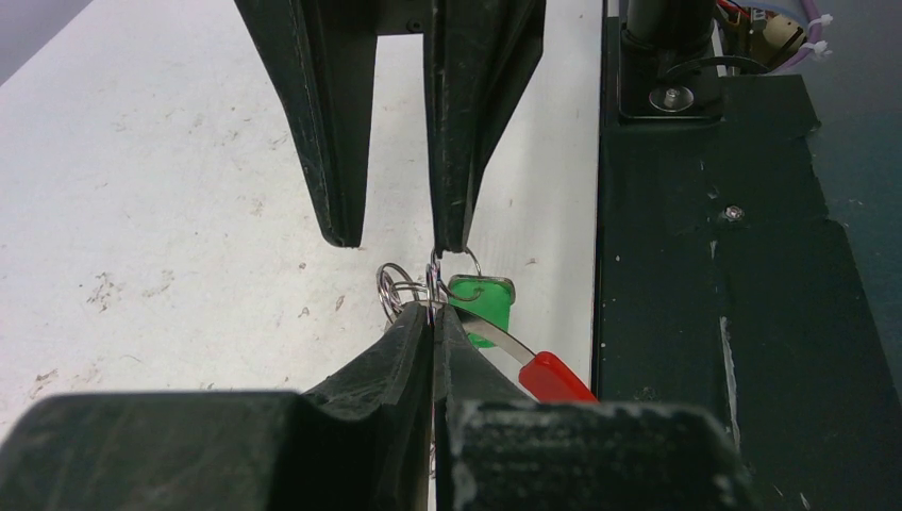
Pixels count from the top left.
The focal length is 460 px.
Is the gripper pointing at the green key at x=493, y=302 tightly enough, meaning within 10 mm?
no
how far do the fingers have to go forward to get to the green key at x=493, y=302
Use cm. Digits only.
1.0
